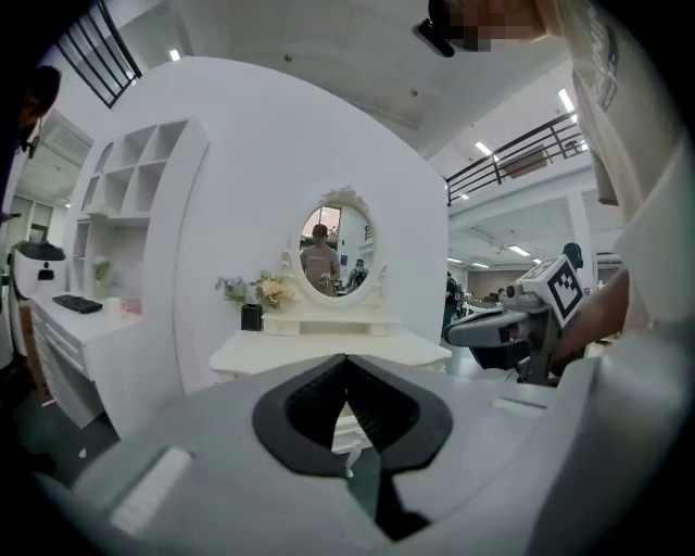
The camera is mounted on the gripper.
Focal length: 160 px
* **deeper object, the point at <285, 175> vs the point at <484, 172>:** The point at <484, 172>.
* **camera range to the point at <364, 171>:** 40.5 inches.
* **range delta the point at <381, 187> minus the point at <261, 160>:** 8.7 inches.
* **camera-to-point at <352, 301> distance:** 38.5 inches.
